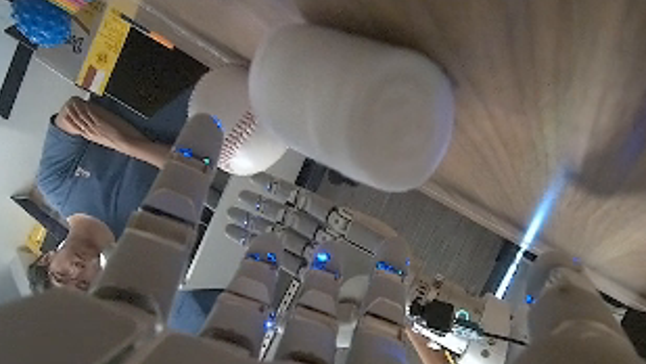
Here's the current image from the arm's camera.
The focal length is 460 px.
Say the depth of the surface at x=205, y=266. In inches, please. 76.3 inches.
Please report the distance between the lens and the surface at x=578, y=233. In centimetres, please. 22.9 centimetres.
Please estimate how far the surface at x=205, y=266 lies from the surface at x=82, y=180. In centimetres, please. 51.5 centimetres.
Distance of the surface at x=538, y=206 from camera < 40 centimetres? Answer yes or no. Yes.
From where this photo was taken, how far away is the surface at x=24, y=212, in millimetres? 2384 millimetres.
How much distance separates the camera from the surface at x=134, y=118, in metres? 1.684 metres.
